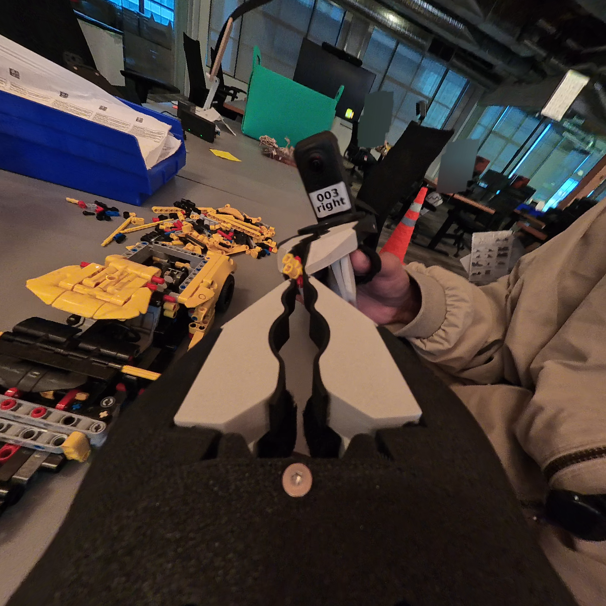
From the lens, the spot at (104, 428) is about fifteen centimetres away.
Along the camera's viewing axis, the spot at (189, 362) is eight centimetres out.
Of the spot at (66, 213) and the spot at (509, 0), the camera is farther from the spot at (509, 0).
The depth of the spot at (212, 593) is four centimetres.
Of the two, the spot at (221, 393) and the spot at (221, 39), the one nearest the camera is the spot at (221, 393).
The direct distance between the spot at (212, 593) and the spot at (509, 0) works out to six hundred thirty-five centimetres.
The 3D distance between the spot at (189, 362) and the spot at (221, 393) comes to two centimetres.
